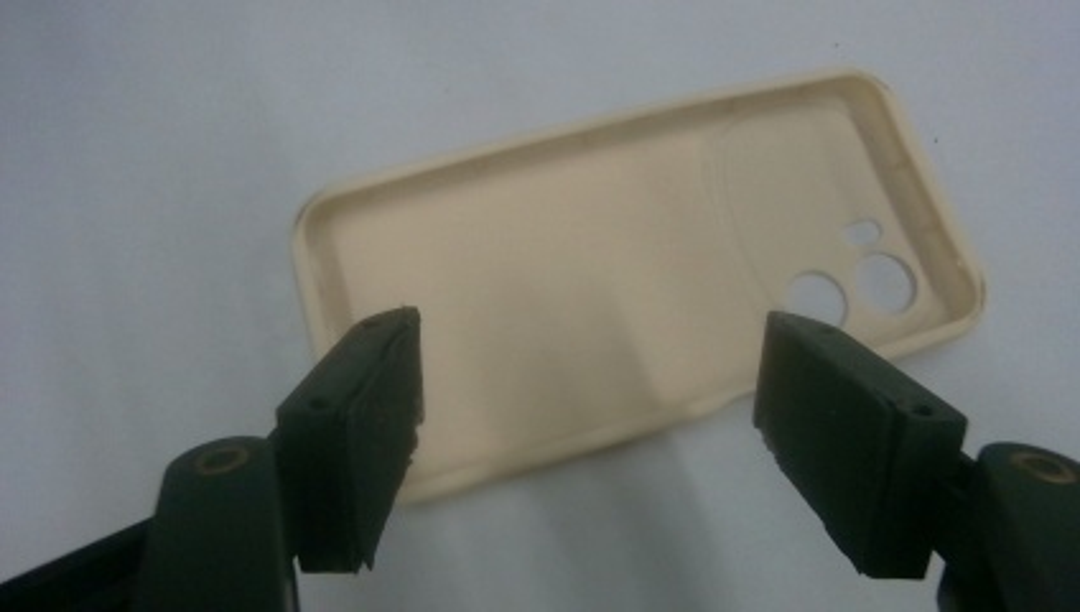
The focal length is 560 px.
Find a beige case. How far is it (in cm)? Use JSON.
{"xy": [594, 248], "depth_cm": 14.6}
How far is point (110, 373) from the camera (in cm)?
13.6
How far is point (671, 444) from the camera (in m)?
0.137
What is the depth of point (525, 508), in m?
0.133
